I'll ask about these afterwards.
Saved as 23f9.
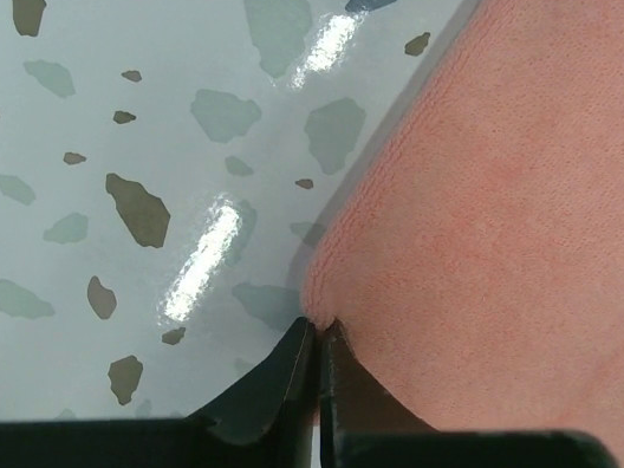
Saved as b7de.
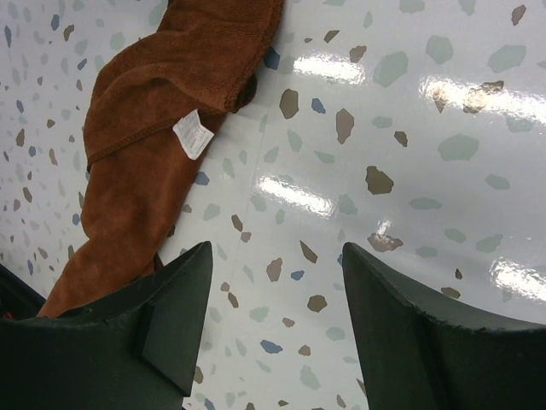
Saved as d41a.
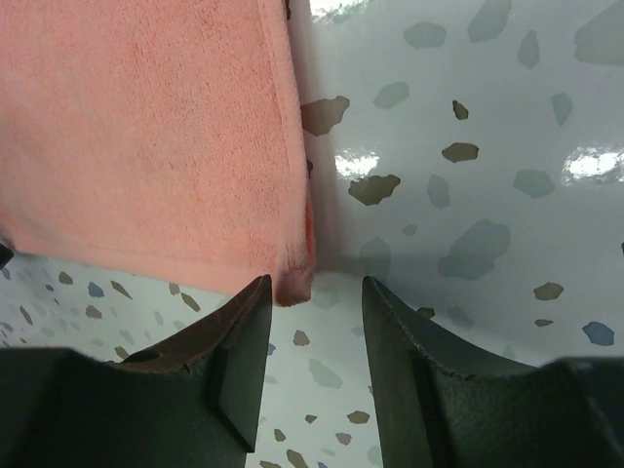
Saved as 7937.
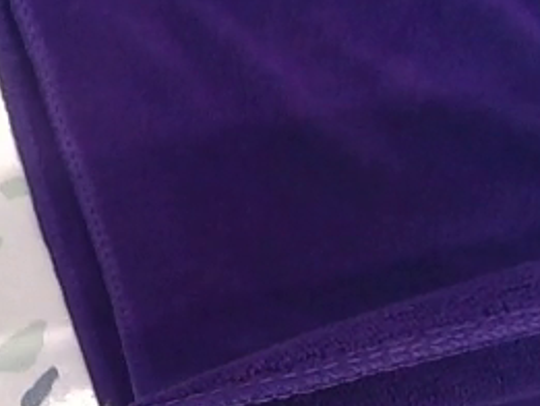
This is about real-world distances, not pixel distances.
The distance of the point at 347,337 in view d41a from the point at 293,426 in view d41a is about 0.087 metres.
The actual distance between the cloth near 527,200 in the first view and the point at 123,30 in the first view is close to 0.123 metres.
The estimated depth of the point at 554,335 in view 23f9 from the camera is 0.141 metres.
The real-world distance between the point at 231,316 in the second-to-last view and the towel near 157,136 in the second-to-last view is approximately 0.098 metres.
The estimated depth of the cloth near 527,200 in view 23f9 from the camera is 0.132 metres.
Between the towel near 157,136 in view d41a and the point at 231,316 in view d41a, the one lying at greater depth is the towel near 157,136 in view d41a.
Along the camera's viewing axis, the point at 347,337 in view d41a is 0.172 metres out.
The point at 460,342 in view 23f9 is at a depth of 0.143 metres.
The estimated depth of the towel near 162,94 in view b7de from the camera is 0.243 metres.
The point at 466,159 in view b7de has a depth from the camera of 0.181 metres.
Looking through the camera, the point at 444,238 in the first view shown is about 0.136 metres away.
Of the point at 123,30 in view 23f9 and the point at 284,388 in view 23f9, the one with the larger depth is the point at 123,30 in view 23f9.
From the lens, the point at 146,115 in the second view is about 0.255 metres away.
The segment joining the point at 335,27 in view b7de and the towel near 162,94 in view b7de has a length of 0.129 metres.
